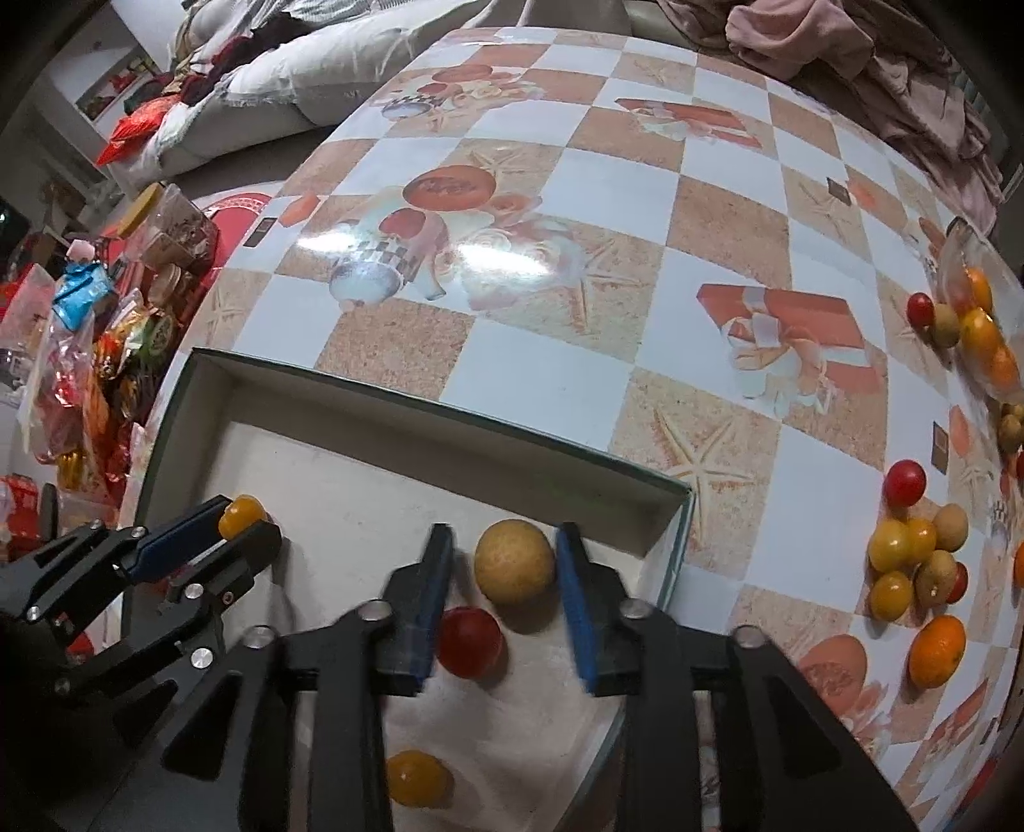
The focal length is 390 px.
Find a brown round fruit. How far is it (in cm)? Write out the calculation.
Position in the image: (513, 561)
Endpoints: (474, 573), (550, 548)
Size in pixels = sqrt((550 - 474)^2 + (573 - 548)^2) = 80 px
Actual size: about 2.4 cm
Depth = focal length * actual size / size in pixels = 390 * 2.4 / 80 = 11.7 cm
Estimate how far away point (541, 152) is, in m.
0.180
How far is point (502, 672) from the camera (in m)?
0.119
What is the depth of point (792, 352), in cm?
13.3
